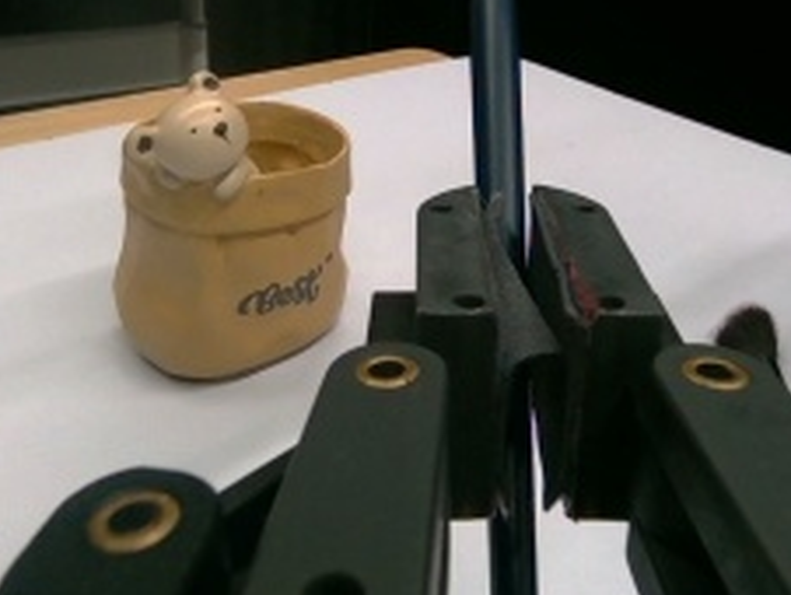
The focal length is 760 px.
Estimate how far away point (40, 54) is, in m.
1.64
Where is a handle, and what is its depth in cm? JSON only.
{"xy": [495, 61], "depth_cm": 10.3}
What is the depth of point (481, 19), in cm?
10.8
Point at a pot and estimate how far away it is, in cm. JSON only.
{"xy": [232, 246], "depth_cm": 24.4}
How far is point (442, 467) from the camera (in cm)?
6.1
